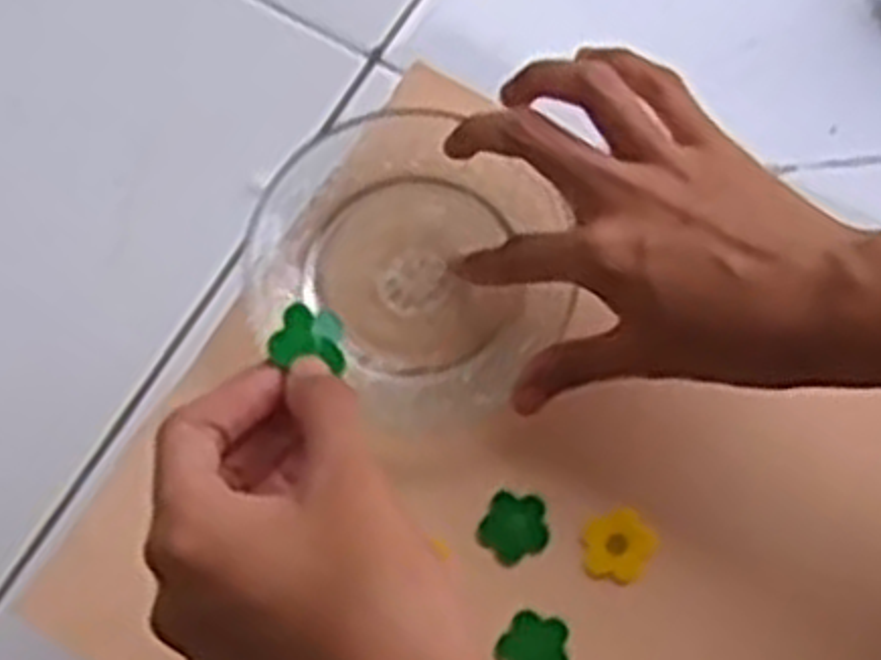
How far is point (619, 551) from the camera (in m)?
0.490
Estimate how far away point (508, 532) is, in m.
0.493
